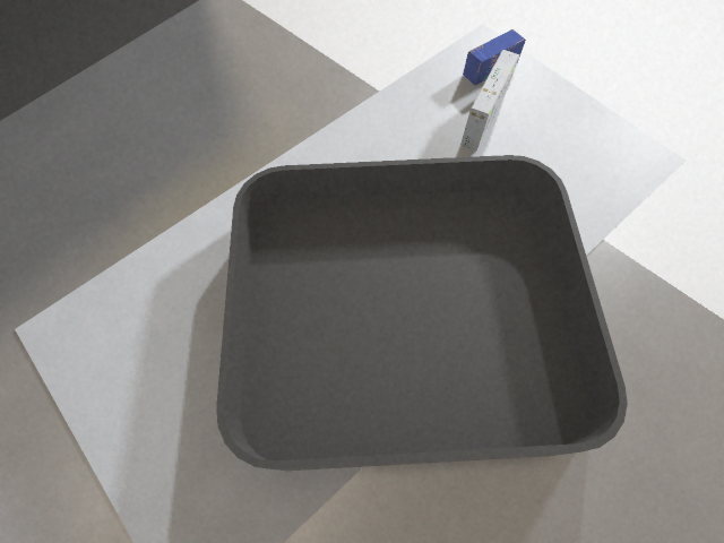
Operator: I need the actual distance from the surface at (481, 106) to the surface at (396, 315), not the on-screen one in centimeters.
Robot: 19.9 centimetres
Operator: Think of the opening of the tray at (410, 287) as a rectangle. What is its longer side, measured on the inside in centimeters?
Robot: 25.5 centimetres
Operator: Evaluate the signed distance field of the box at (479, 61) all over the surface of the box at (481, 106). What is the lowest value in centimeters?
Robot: 1.2 centimetres
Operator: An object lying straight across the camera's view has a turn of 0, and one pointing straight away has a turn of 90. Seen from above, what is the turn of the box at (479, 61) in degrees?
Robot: 34°
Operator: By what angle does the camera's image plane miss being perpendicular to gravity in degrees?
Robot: 25°
